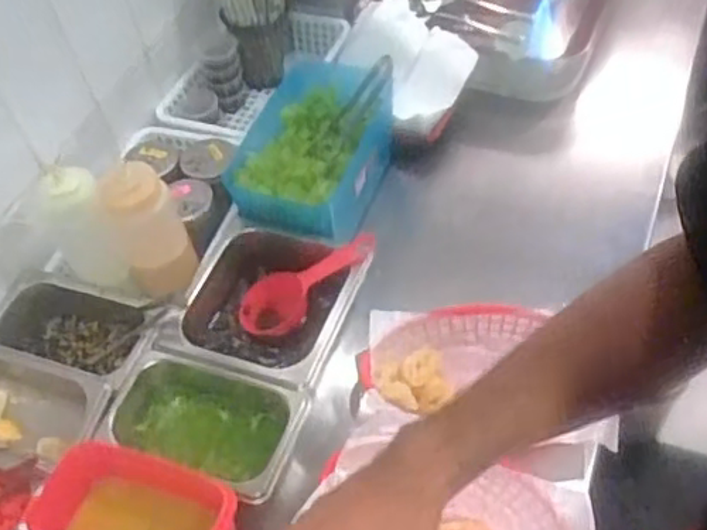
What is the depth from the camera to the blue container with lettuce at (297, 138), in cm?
91.0
